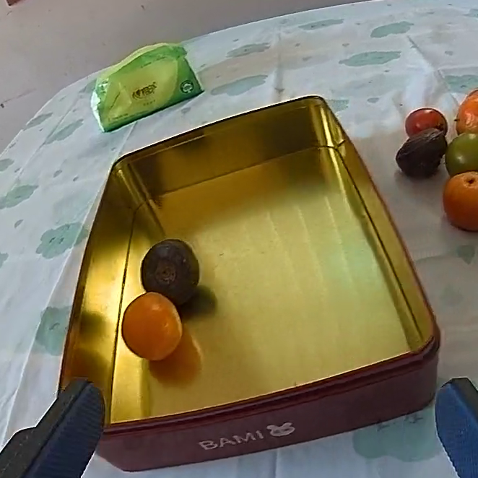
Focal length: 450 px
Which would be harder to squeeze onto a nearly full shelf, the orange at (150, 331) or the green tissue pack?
the green tissue pack
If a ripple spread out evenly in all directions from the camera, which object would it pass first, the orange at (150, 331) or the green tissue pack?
the orange
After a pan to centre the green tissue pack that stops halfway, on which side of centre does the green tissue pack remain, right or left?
left
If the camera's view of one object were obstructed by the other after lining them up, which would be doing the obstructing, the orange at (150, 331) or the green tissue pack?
the orange
